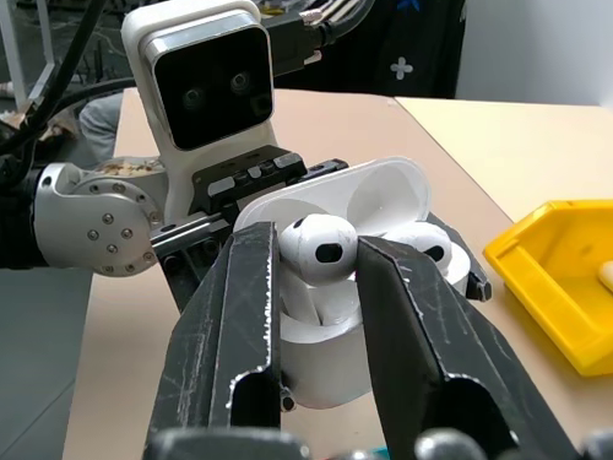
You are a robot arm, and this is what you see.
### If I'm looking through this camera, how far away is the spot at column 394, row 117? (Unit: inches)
26.4

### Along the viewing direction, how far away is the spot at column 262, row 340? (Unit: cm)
6.2

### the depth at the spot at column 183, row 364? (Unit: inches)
2.4

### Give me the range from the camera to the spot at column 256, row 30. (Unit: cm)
15.4

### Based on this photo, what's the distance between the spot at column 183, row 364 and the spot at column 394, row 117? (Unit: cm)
64.8

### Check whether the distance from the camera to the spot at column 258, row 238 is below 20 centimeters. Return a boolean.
True

